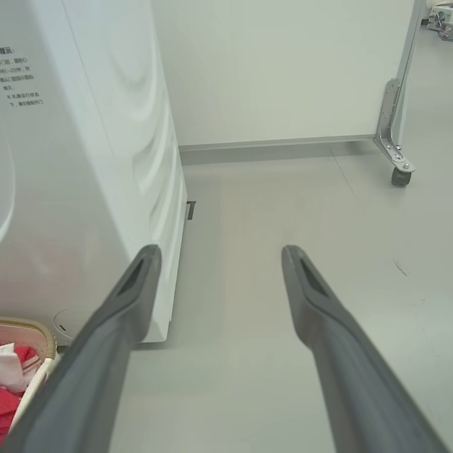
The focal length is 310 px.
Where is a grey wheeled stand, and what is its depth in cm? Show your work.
Location: (384, 137)
Endpoints: (384, 93), (399, 186)
Size in the image = √((399 − 384)² + (186 − 93)²) = 94 px
Actual size ≈ 25.1 cm
Distance = focal length × actual size ÷ size in the image = 310 × 25.1 ÷ 94 = 82.8 cm
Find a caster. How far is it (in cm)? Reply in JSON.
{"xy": [401, 178], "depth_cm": 79.4}
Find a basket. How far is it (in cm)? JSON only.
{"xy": [23, 332], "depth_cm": 42.1}
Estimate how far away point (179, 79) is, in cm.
81.1
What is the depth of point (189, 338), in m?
0.534
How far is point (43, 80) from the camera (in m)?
0.238
